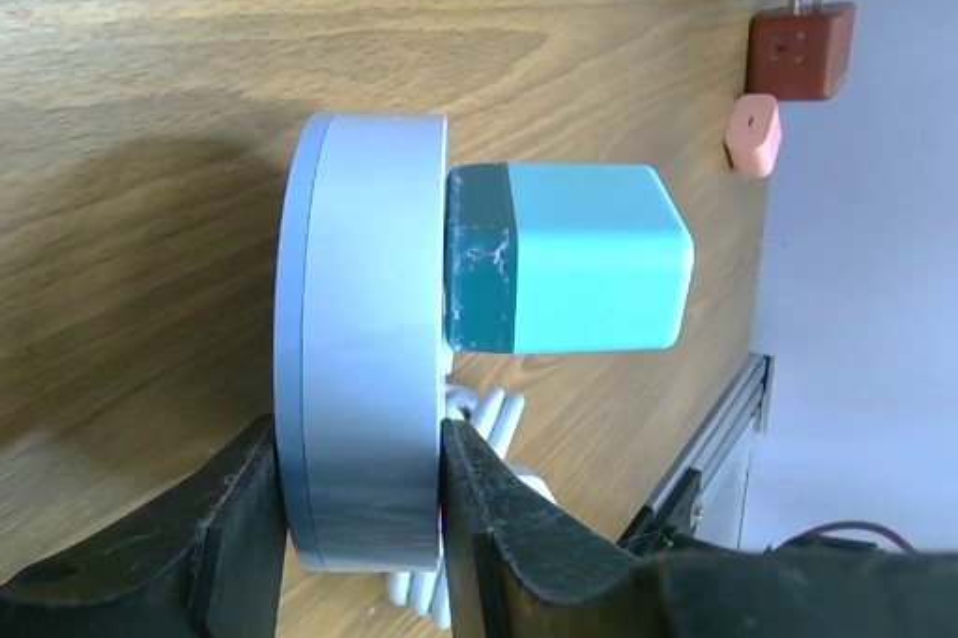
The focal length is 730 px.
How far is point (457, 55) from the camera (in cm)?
24.3
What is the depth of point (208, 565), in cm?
8.3
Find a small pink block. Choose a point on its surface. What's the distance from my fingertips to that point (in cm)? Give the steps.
Where the fingertips would meet: at (365, 429), depth ≈ 14.9 cm
Small pink block: at (753, 133), depth ≈ 50.1 cm
Ahead = object depth - fingertip depth = 50.1 - 14.9 = 35.2 cm
Right of the fingertips ≈ 25.3 cm
Down from the fingertips ≈ -16.5 cm
Total distance = √(ahead² + right² + down²) = √(35.2² + 25.3² + (-16.5)²) = 46.4 cm
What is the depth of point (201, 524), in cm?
9.0
